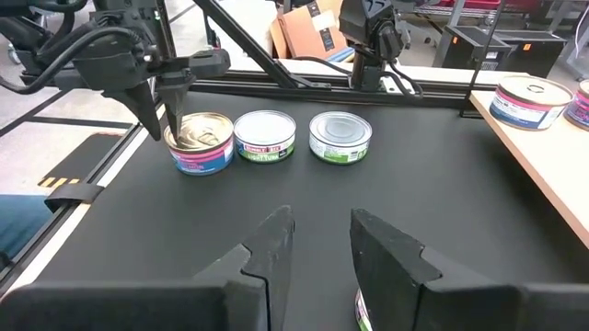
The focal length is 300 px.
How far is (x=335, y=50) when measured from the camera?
2.181 m

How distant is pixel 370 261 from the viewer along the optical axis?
8.3 cm

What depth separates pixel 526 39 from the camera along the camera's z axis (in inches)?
73.57

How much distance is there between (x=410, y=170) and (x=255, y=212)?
21.4cm

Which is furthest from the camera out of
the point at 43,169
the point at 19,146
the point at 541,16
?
the point at 541,16

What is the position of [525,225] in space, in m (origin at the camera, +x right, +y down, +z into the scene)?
(0.255, 0.067, 0.333)

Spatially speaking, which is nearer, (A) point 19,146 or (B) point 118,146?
(B) point 118,146

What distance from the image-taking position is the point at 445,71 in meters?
0.630

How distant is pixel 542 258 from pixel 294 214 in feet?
0.846

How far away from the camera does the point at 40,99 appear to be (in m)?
2.184

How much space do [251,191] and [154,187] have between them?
119 millimetres

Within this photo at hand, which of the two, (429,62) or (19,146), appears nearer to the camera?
(19,146)

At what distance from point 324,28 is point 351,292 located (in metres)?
2.158

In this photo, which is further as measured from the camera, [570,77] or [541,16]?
[541,16]

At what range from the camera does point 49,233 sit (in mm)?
305

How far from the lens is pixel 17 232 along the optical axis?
1.811 feet

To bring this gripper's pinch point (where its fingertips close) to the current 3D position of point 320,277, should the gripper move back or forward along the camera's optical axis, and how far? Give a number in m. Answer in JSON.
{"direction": "forward", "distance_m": 0.170}

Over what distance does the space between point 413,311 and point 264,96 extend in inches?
19.92

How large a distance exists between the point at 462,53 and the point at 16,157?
271.3 centimetres

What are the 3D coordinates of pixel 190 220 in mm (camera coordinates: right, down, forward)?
(-117, 59, 325)

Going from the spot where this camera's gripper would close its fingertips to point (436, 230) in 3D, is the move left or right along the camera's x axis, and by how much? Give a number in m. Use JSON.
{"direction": "right", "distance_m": 0.141}

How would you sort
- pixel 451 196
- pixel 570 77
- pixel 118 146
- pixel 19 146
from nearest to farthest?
pixel 451 196 → pixel 118 146 → pixel 19 146 → pixel 570 77

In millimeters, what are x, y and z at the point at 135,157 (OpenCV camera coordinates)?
(-221, -12, 403)

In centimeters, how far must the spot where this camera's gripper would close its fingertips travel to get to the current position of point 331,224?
22.4

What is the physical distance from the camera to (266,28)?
1.952 metres

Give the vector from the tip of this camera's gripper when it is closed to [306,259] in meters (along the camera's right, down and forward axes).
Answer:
(-0.003, 0.073, 0.184)

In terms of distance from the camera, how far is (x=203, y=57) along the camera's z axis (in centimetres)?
31.5
